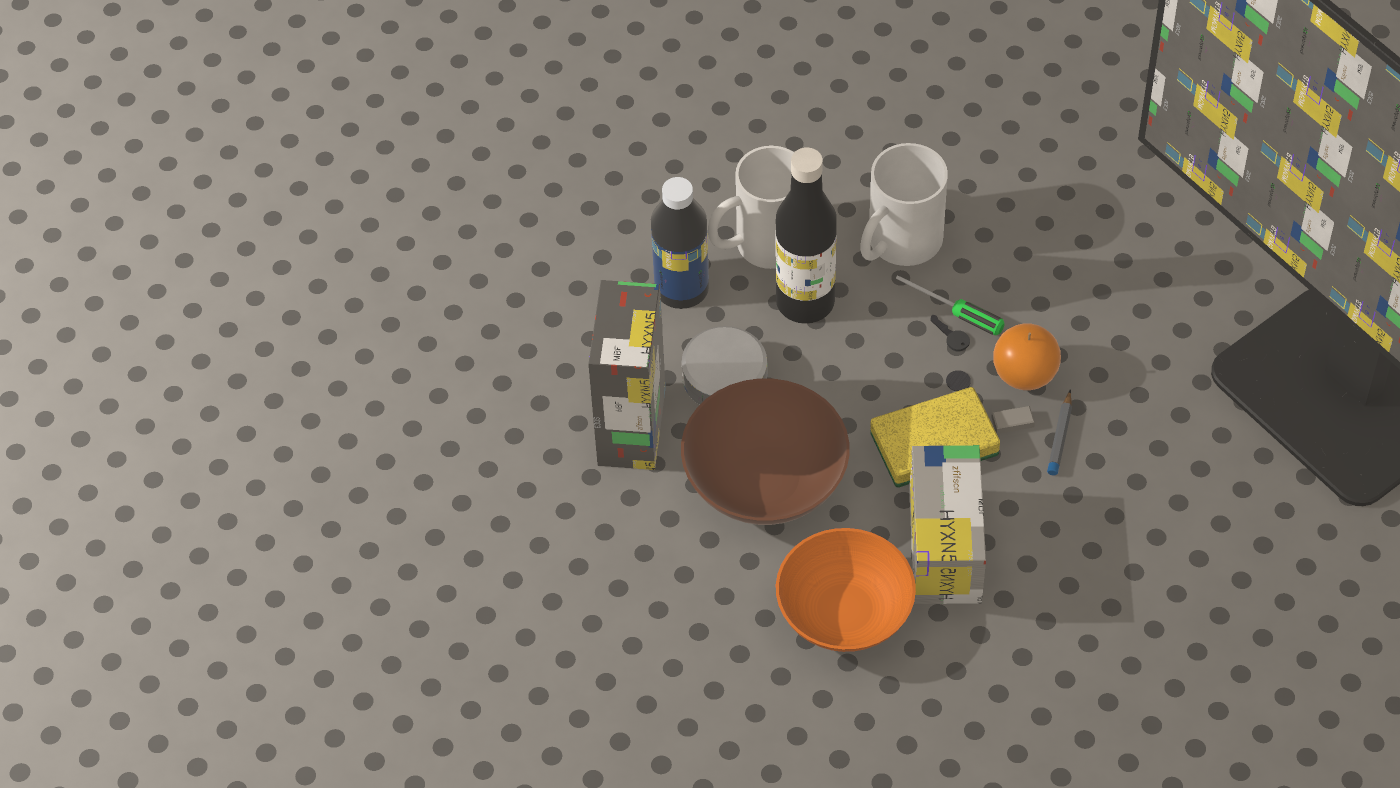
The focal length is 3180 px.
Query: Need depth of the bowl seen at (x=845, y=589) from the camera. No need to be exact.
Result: 10 feet
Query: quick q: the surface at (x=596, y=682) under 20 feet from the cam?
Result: yep
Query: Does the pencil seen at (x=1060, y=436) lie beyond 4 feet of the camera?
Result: yep
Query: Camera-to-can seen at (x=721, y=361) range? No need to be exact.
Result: 10 feet
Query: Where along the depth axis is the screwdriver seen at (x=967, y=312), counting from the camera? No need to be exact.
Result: 11 feet
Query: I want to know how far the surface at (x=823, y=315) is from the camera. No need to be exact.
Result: 11 feet
